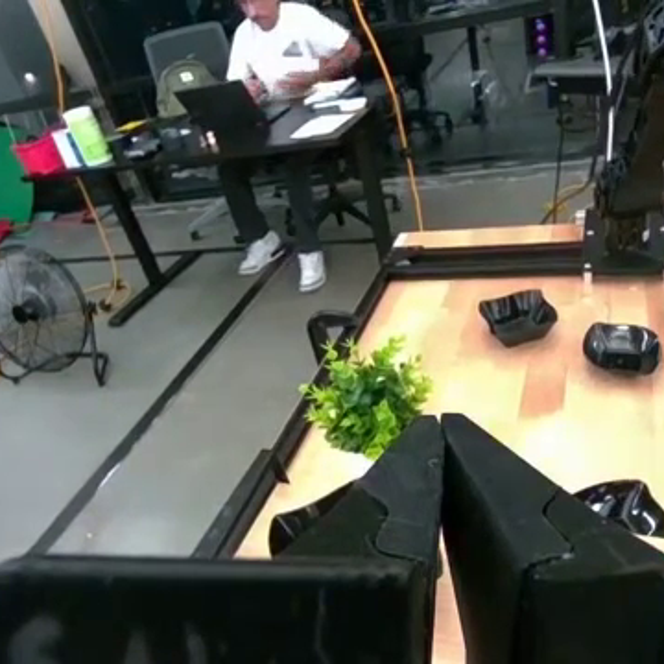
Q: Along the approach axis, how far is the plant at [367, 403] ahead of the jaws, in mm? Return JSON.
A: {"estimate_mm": 397}
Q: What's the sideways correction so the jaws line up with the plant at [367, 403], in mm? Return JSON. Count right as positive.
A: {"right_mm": -26}
